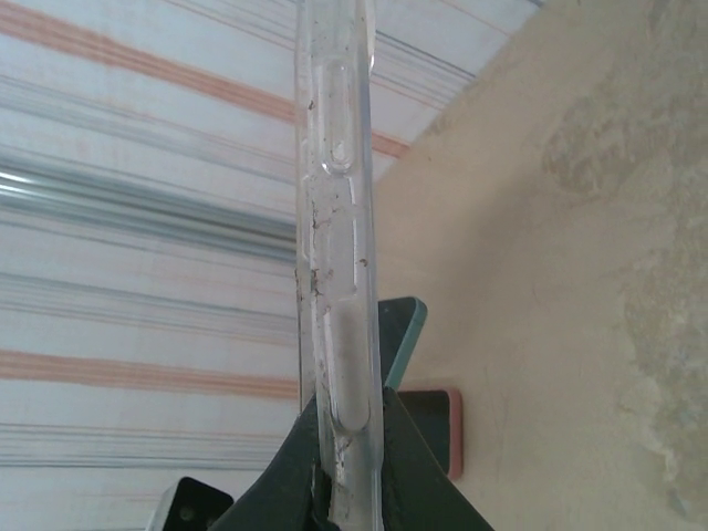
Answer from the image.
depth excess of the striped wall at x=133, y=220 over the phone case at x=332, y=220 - 24.1 inches
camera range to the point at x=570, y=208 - 11.9 inches
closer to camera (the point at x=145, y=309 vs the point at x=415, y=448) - the point at x=415, y=448
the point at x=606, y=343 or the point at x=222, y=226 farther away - the point at x=222, y=226
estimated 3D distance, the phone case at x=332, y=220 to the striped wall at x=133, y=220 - 27.6 inches
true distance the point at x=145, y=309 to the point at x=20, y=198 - 9.3 inches
